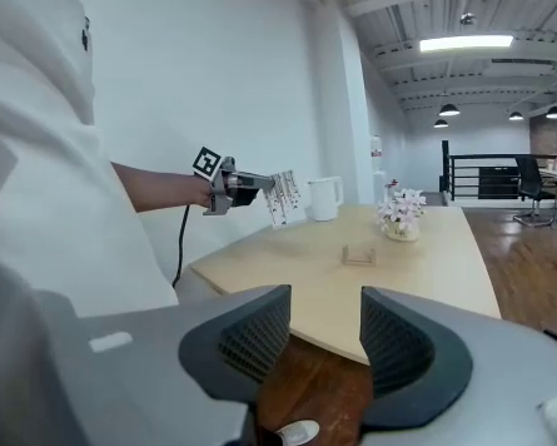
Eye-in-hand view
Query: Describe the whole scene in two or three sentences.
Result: A light wooden table stands by a white wall in a large room with a wooden floor, holding a white jug or kettle, a pot of pale flowers and a small wooden object. On the left, a person in white reaches out with a device on their hand that grips a white patterned piece. Two dark gripper fingers are in the foreground, and a railing, an office chair and hanging lamps are in the background.
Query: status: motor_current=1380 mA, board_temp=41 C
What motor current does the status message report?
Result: 1380 mA
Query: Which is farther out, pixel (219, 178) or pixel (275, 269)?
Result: pixel (275, 269)
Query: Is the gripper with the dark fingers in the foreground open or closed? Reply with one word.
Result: Open
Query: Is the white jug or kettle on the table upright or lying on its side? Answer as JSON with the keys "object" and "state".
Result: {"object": "white jug or kettle", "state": "upright"}
